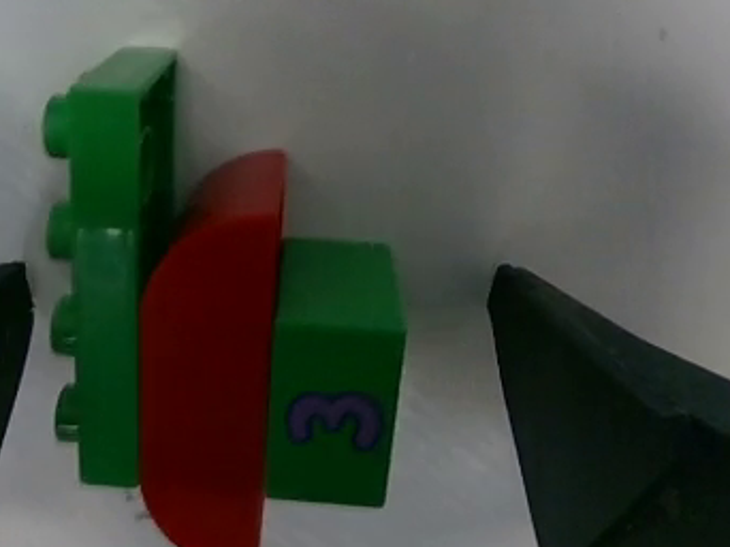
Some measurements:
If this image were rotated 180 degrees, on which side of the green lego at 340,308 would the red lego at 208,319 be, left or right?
Right.
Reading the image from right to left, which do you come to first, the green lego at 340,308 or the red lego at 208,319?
The green lego.
